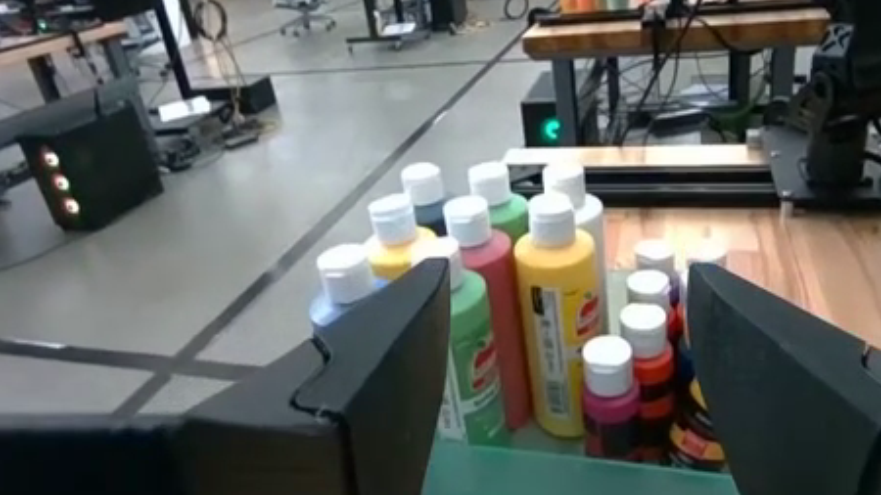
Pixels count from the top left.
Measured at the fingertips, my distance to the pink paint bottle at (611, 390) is 25.4 centimetres.
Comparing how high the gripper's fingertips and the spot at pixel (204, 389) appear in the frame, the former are higher.
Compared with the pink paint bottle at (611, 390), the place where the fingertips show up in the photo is higher.
